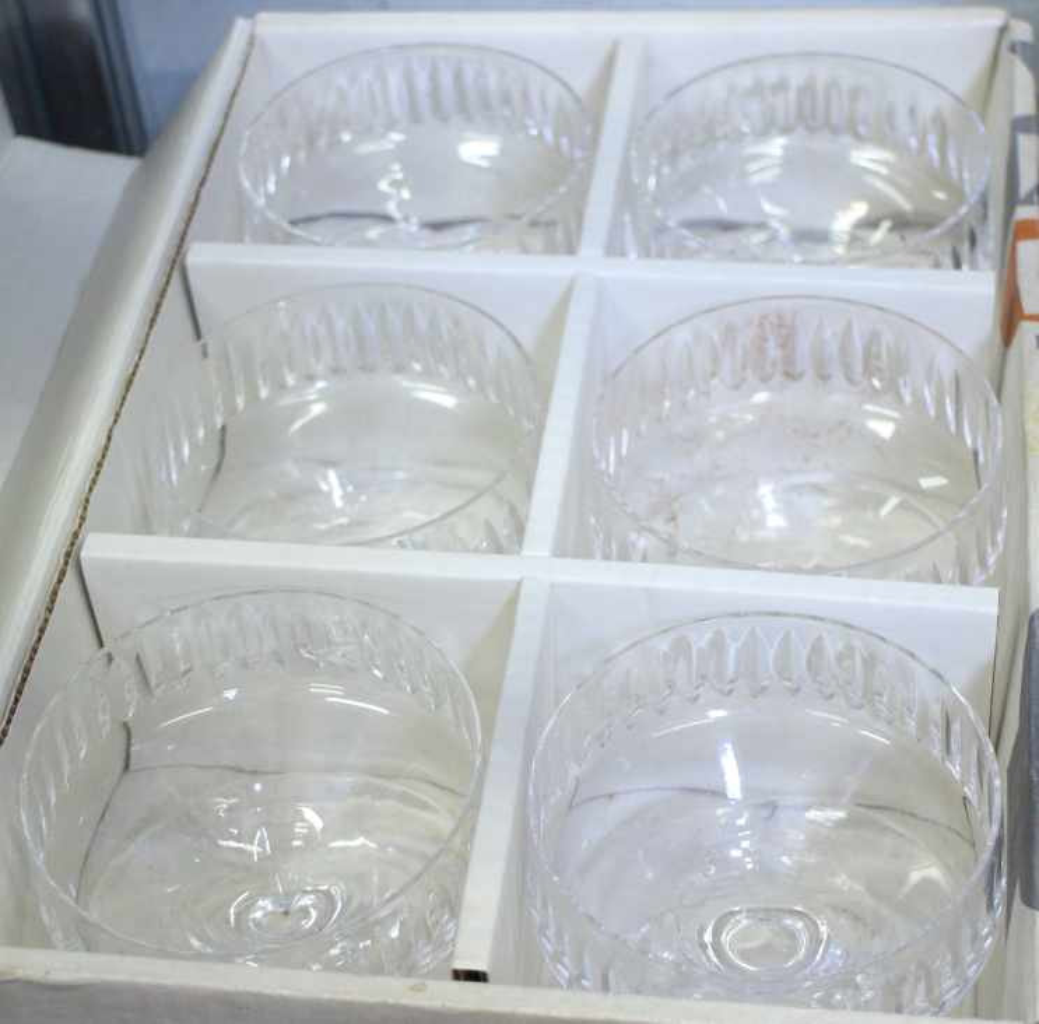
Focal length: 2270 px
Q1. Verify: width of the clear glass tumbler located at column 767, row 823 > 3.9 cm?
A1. Yes.

